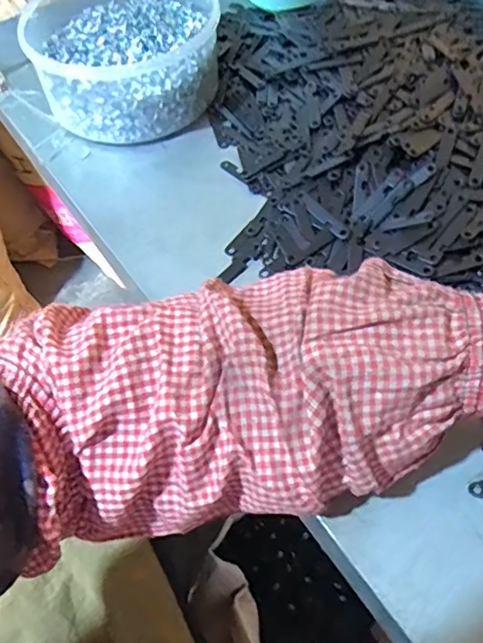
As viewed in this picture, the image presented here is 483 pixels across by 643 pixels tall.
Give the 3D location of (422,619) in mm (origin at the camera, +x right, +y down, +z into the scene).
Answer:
(80, 133, 259)

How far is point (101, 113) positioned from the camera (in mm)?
433

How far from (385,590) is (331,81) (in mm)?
360

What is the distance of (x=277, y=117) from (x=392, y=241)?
0.496ft

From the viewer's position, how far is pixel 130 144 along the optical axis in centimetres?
45.3

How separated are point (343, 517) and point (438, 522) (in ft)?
0.15

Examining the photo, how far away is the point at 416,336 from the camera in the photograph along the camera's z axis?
0.24 m

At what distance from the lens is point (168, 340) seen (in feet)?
0.86

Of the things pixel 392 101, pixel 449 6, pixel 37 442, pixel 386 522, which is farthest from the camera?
pixel 449 6

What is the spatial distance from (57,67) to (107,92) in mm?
48

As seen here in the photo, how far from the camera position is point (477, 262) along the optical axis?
0.35m

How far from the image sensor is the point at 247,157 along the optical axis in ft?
1.44

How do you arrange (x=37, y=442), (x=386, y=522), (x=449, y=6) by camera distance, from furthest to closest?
(x=449, y=6)
(x=386, y=522)
(x=37, y=442)

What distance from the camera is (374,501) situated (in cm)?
29.1

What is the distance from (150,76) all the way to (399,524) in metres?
0.35

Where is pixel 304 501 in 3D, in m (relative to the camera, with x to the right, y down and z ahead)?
(0.028, 0.079, 0.256)

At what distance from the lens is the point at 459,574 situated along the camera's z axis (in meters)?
0.27

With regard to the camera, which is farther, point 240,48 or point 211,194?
point 240,48

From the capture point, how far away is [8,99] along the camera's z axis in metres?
0.51

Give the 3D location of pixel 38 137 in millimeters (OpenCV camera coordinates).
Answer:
(-166, -151, 472)

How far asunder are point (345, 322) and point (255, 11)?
41.9cm

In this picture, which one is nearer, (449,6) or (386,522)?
(386,522)

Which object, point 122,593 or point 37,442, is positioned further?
point 122,593
